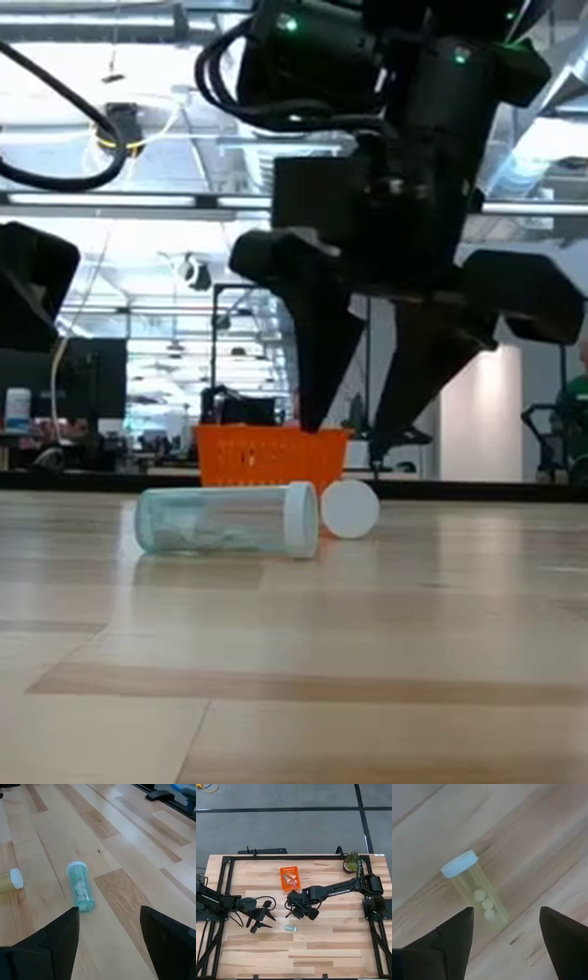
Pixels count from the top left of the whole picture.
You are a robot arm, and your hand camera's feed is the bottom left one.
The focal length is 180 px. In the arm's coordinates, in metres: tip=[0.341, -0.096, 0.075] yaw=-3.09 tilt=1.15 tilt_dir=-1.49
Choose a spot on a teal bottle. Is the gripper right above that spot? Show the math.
Teal bottle: at (81, 893)
Spot straight below the gripper: (110, 965)
Gap right in the picture ≈ -0.030 m
Gap up in the picture ≈ 0.076 m
Picture right, in the arm's axes = (cos(yaw), sin(yaw)) = (cos(-3.09), sin(-3.09)) = (-0.999, -0.052)
Picture up, in the arm's axes = (-sin(yaw), cos(yaw)) = (0.052, -0.999)
Move = gap right × picture right + gap up × picture up = -0.030 × (-0.999, -0.052) + 0.076 × (0.052, -0.999) = (0.034, -0.074) m
Goal = tip + move = (0.341, -0.096) + (0.034, -0.074) = (0.375, -0.170) m
Distance to move = √(0.034² + (-0.074)²) = 0.081 m
Lined up (within 0.02 m)? 0.081 ≥ 0.02, so no
